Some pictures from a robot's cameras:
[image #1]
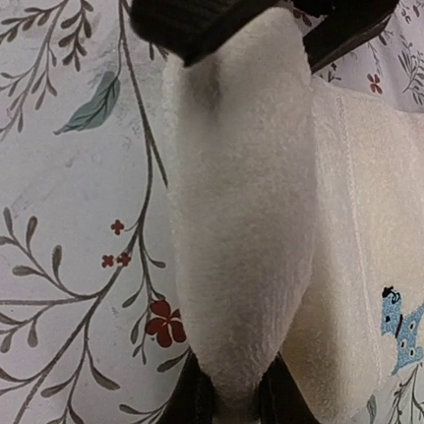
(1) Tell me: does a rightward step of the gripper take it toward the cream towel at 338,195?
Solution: Yes
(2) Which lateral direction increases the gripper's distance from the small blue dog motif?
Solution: left
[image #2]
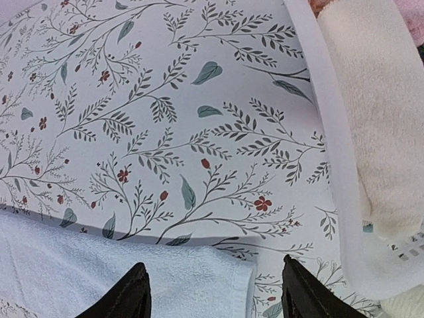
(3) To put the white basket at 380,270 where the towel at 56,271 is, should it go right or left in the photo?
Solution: left
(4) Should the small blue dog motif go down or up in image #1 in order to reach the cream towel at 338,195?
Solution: up
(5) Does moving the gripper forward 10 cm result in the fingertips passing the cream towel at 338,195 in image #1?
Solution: Yes
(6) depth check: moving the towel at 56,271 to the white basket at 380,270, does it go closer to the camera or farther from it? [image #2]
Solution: closer
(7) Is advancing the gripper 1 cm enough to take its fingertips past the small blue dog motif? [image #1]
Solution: No
